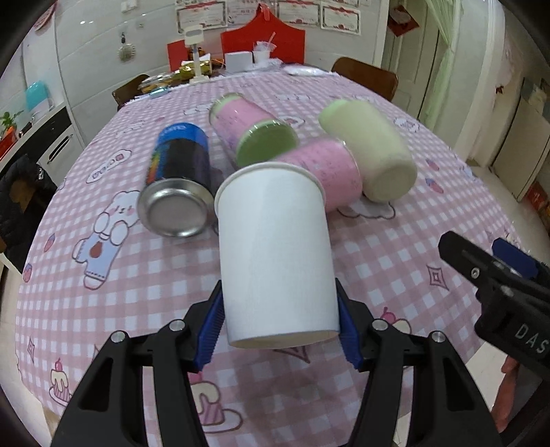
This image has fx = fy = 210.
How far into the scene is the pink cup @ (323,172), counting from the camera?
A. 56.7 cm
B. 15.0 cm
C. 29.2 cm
B
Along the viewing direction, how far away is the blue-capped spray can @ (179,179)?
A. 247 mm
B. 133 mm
B
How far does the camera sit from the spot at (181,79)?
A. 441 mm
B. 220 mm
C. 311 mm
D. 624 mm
D
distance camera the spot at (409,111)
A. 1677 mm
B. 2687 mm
A
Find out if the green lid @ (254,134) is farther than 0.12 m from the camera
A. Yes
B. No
A
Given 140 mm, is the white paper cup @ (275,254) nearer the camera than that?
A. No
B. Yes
B
